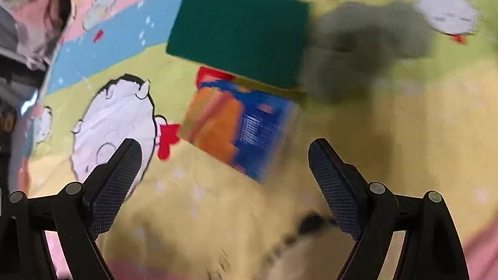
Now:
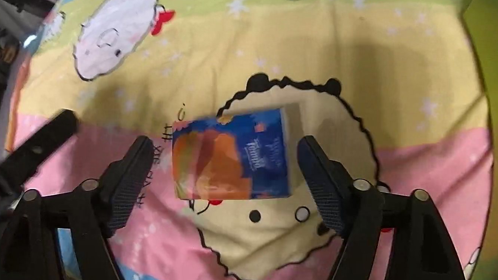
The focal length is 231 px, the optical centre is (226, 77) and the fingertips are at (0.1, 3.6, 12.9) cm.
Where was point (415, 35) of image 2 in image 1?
[469, 115]
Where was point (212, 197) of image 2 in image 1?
out of view
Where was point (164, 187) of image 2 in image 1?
out of view
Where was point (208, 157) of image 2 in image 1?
out of view
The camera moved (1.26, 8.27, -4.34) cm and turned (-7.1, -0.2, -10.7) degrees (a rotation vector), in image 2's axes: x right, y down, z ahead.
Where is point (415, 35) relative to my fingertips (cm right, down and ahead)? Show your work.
In image 1: (469, 115)
Lens distortion: too large to triangulate
Estimated depth: about 13.8 cm
Right of the camera: about 15.5 cm
Down from the camera: about -3.4 cm
From the fingertips = (right, down, depth) - fingertips = (15.5, -3.4, 13.8) - (0.1, 3.6, 12.9) = (15.4, -7.0, 0.9) cm
If I closed now, would that point be between the fingertips? no
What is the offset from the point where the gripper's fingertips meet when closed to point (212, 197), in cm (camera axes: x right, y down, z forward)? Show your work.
In image 1: out of view, so can't triangulate
Estimated depth: about 12.4 cm
Right of the camera: about -0.8 cm
Down from the camera: about 7.2 cm
From the fingertips = (right, down, depth) - fingertips = (-0.8, 7.2, 12.4) - (0.1, 3.6, 12.9) = (-0.9, 3.6, -0.5) cm
If I closed now, would that point be between the fingertips? no
